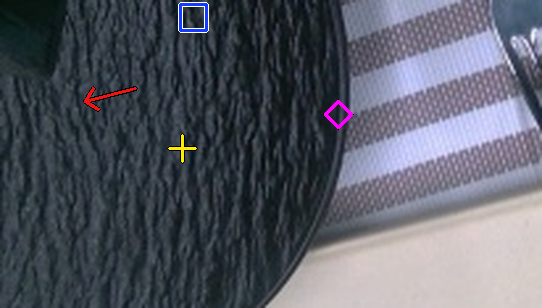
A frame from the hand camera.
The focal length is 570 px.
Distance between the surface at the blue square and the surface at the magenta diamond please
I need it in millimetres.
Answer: 57 mm
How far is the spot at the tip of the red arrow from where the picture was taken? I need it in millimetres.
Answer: 206 mm
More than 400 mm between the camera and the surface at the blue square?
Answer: no
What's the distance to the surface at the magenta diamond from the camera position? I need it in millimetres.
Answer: 165 mm
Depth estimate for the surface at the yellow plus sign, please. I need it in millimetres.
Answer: 197 mm
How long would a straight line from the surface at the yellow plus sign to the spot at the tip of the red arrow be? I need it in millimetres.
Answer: 38 mm
